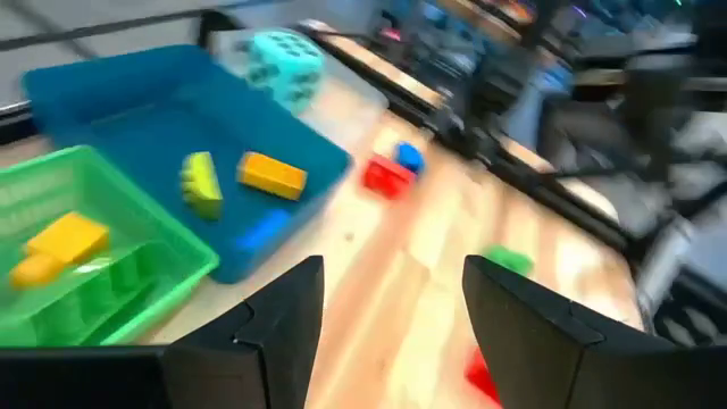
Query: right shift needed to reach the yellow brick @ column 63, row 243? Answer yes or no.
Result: No.
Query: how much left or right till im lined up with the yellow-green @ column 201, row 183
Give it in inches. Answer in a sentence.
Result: For the fingers to line up with the yellow-green @ column 201, row 183, the hand should shift 6 in left.
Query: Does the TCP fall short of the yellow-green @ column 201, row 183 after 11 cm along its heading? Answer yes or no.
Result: Yes.
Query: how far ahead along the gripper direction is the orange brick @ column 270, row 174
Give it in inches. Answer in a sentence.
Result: In the gripper's forward direction, the gap from the tips to the orange brick @ column 270, row 174 measures 12 in.
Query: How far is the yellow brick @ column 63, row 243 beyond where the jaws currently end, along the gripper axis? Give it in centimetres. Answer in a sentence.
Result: Looking down the gripper's axis, the fingertips are behind the yellow brick @ column 63, row 243 by 14 cm.
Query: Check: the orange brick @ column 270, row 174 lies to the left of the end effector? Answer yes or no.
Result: Yes.
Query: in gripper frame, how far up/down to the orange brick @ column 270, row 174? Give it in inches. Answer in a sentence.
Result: For the arm to point straight at the orange brick @ column 270, row 174, its up/down shift in the gripper frame is 2 in down.
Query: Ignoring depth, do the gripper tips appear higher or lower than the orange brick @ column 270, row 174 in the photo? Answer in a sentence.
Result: The gripper tips are lower in the photo.
